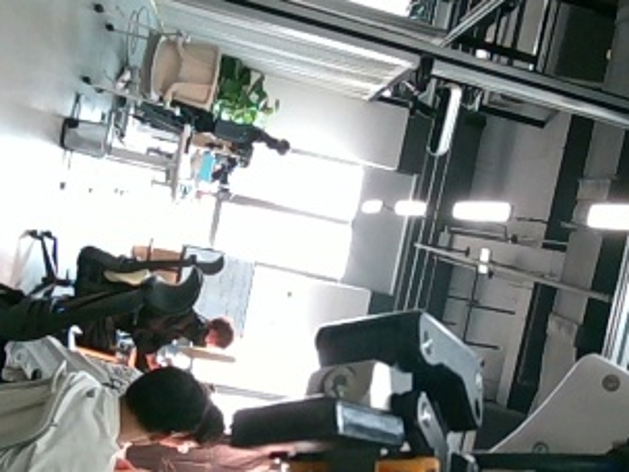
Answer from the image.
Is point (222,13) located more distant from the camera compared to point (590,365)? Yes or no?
yes
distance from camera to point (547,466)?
That's 12.2 inches.
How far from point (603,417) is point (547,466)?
~1.5 inches
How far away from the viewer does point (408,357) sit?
Somewhere near 9.7 inches.
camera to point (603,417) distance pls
That's 13.0 inches.
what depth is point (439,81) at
51.2 inches.
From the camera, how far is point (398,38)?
The camera is 50.0 inches from point (398,38).
